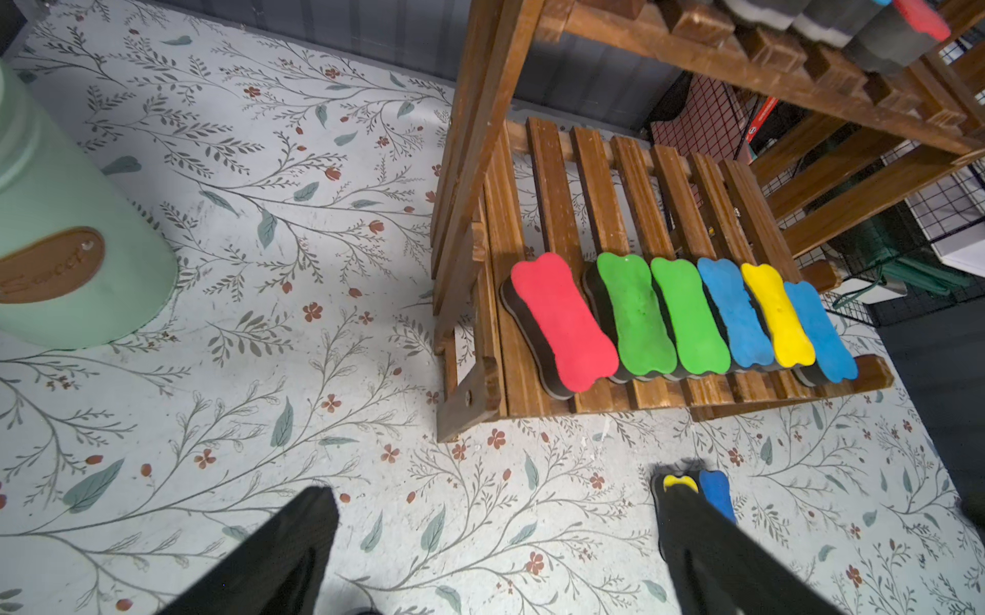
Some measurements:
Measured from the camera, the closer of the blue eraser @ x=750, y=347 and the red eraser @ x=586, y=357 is the red eraser.
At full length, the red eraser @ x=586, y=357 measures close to 0.066 m.
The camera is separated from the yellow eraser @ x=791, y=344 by 0.213 m.
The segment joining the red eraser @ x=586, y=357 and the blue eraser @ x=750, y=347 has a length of 0.114 m.
